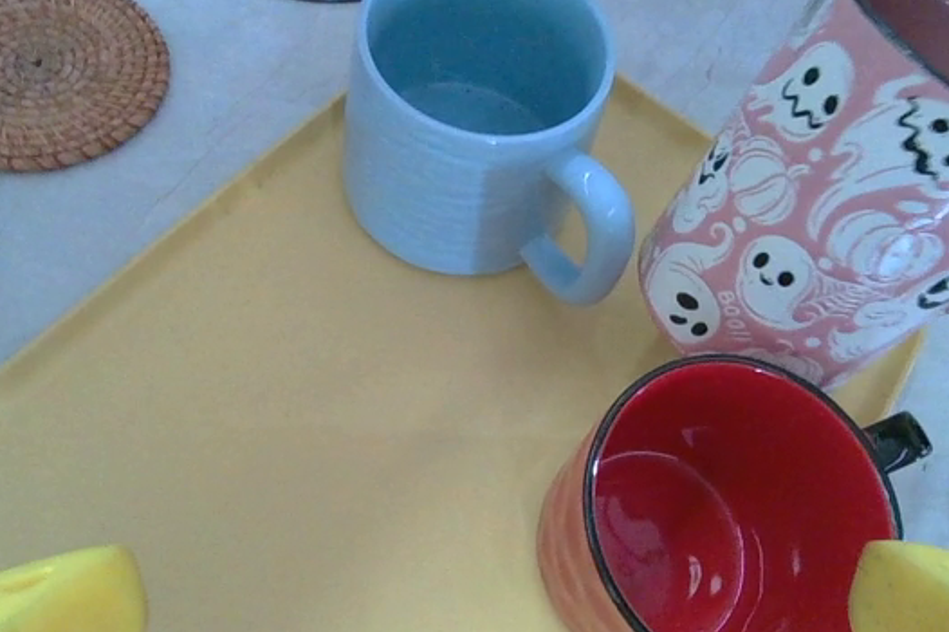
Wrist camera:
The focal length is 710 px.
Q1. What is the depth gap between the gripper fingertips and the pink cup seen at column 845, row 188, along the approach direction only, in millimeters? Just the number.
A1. 107

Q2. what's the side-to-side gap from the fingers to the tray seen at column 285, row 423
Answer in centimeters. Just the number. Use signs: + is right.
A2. -7.6

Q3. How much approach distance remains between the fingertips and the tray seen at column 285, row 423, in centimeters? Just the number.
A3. 15.0

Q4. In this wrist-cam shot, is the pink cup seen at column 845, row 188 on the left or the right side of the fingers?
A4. right

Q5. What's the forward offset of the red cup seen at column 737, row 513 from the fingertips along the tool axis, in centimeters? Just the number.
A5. 13.2

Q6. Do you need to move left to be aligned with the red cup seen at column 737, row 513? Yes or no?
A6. no

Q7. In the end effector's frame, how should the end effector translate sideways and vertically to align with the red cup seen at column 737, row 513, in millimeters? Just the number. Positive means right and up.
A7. [89, -105]

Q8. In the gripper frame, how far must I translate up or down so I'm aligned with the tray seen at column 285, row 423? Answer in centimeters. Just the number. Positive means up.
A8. -7.8

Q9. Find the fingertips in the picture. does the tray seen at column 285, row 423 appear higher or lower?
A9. higher

